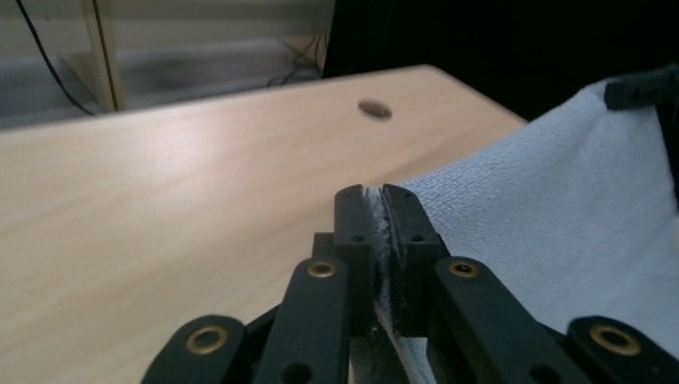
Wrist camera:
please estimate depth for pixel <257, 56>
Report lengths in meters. approximately 2.0 m
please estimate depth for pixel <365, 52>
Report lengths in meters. approximately 1.4 m
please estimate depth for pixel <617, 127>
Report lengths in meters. approximately 0.3 m
